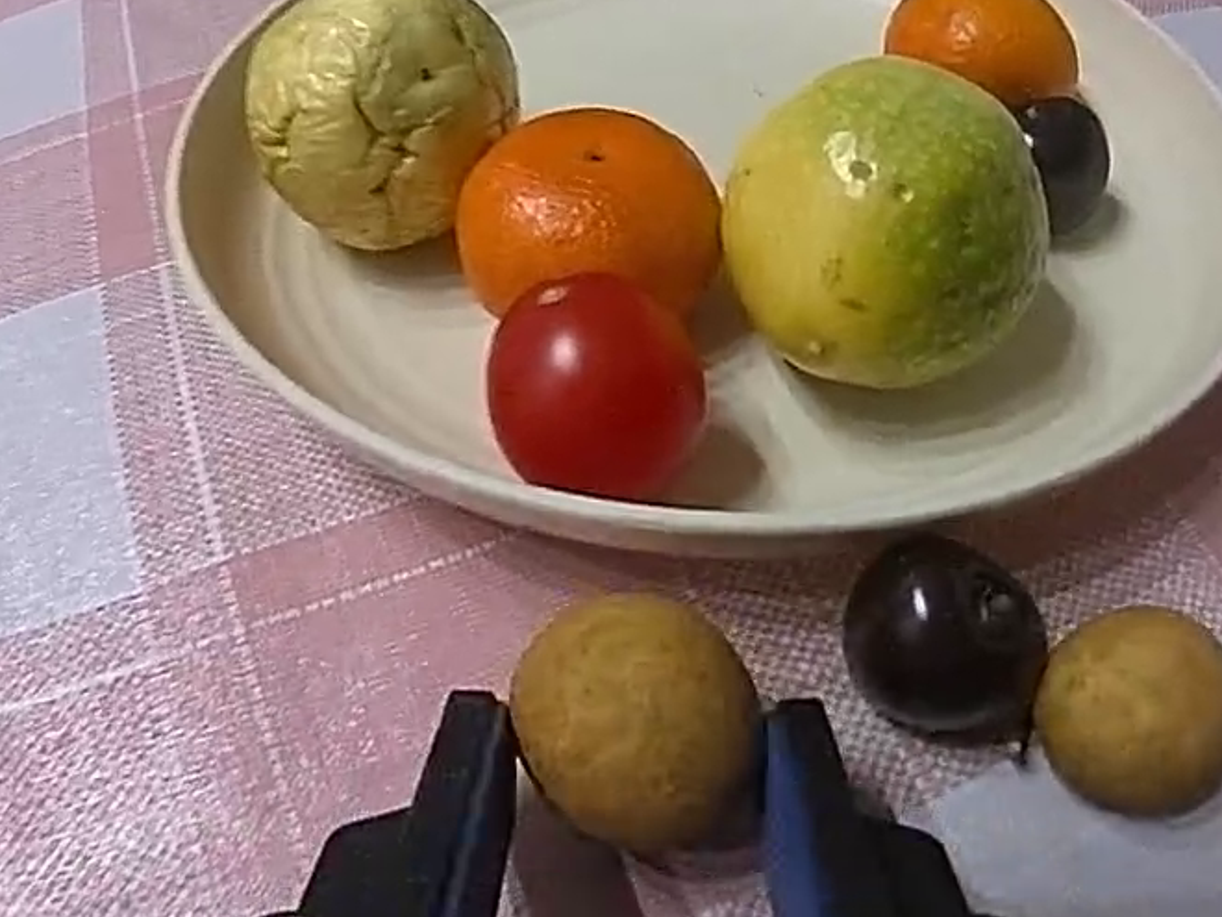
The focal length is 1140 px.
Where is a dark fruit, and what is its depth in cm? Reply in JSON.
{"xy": [1069, 163], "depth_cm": 22.7}
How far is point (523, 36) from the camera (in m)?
0.296
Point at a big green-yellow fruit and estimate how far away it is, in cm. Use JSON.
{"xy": [884, 223], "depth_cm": 17.6}
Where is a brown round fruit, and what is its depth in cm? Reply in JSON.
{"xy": [639, 738], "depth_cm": 12.9}
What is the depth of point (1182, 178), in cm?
23.9
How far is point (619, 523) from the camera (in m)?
0.163
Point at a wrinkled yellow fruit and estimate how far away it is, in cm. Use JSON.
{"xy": [384, 108], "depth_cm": 19.9}
